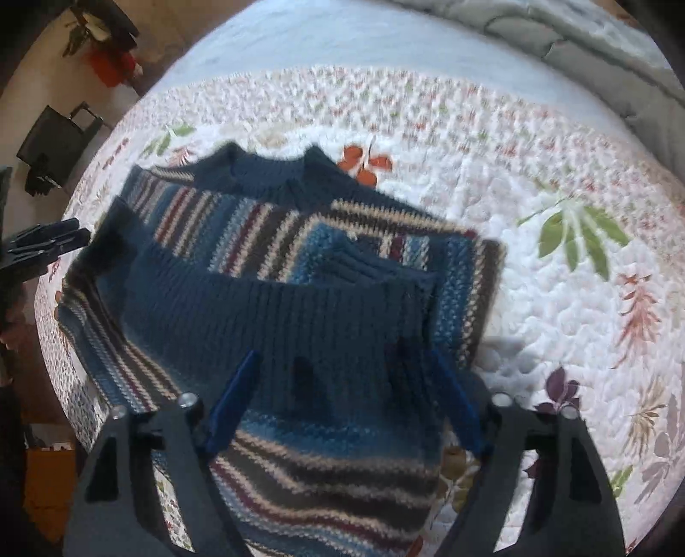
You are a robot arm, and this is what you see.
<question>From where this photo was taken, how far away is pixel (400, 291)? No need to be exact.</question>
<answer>15 cm</answer>
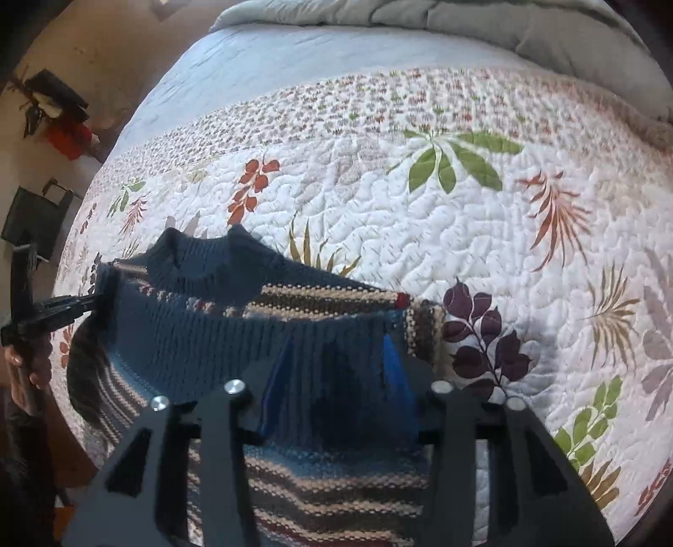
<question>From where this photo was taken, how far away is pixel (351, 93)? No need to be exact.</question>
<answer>26 cm</answer>
